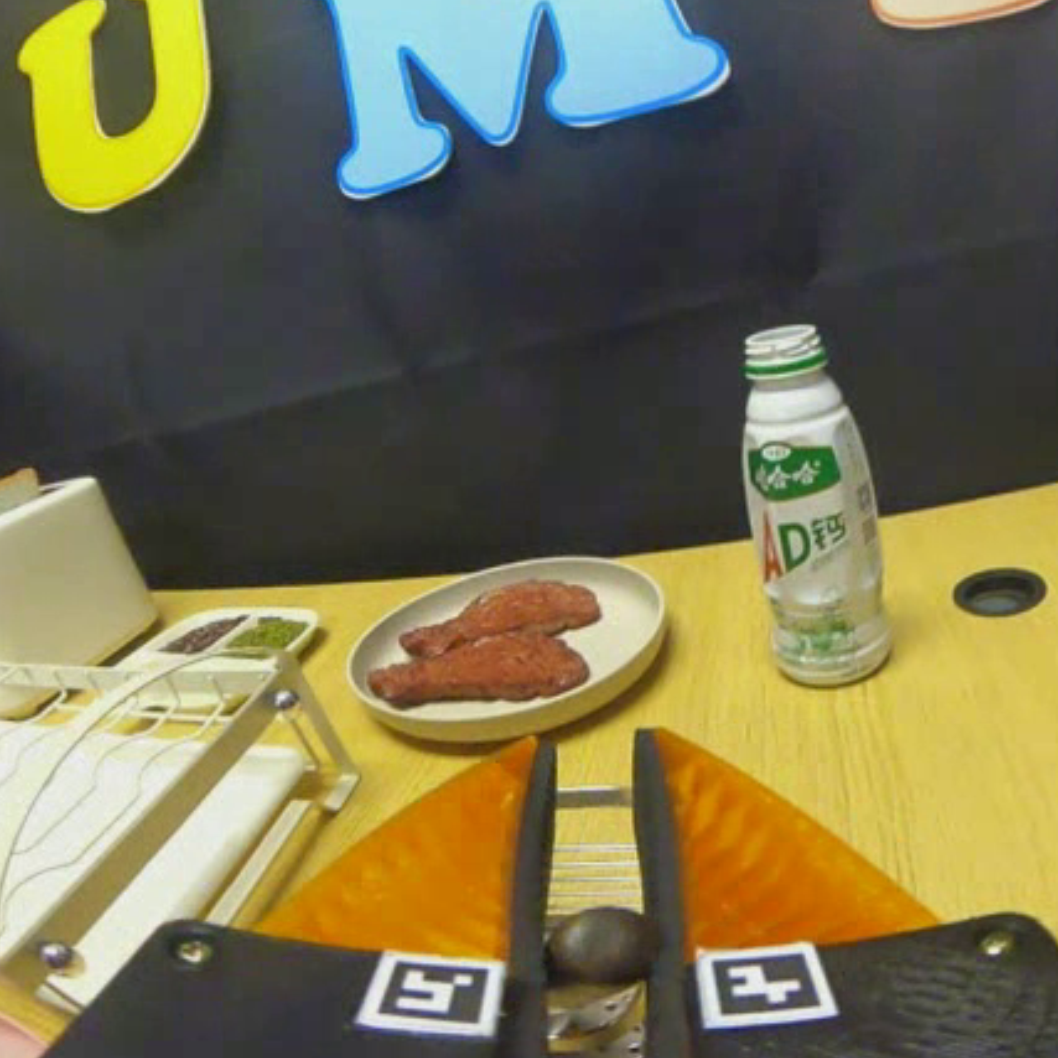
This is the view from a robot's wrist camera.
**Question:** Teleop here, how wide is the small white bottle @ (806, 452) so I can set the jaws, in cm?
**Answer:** About 6 centimetres

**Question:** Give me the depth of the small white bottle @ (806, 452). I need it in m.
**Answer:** About 0.34 metres

